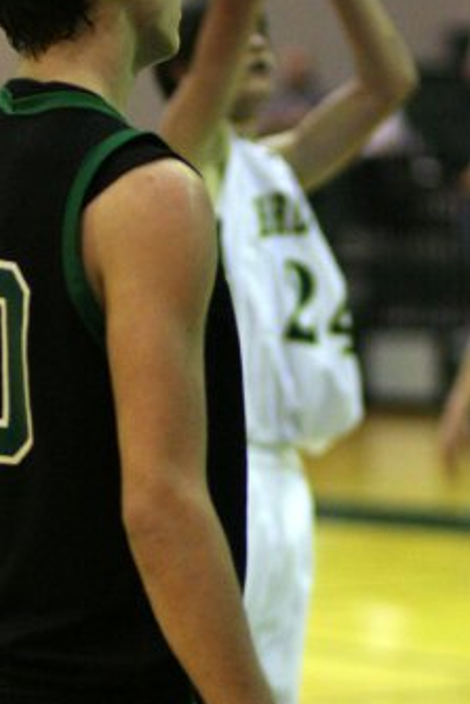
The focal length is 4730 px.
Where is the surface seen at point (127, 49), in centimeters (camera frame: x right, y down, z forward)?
(-11, -30, 473)

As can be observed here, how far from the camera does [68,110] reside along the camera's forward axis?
4.61 meters

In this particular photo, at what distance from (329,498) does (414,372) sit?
33.5 feet

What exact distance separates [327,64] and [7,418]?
34.8 metres

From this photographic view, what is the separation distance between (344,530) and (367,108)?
15.7 metres

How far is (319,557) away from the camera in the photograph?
2263 cm

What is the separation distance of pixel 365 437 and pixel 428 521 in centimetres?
853

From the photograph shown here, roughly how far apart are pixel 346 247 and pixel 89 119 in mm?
32238

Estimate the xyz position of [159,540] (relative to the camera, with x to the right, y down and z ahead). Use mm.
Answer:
(-69, 171, 4278)

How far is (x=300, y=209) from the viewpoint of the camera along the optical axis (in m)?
8.83

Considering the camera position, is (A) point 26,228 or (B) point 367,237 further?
(B) point 367,237

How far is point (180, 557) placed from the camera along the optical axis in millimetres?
4274

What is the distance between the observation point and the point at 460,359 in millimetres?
35489

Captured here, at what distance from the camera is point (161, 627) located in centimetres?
438

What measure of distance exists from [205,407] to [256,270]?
4.24 metres

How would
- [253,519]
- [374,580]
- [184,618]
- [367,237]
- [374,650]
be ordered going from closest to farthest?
[184,618]
[253,519]
[374,650]
[374,580]
[367,237]

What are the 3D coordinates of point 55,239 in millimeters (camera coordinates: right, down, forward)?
(-170, -107, 4489)

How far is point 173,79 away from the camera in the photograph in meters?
8.65

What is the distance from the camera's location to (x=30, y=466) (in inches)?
179

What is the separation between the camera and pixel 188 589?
14.0ft

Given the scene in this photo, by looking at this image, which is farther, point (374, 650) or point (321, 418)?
point (374, 650)

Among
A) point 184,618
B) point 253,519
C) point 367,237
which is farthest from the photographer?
point 367,237
